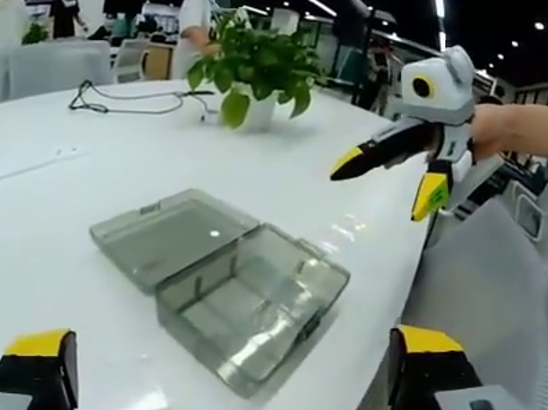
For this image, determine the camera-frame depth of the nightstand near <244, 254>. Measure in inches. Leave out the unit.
no nightstand visible
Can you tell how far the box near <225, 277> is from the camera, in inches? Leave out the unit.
11.7
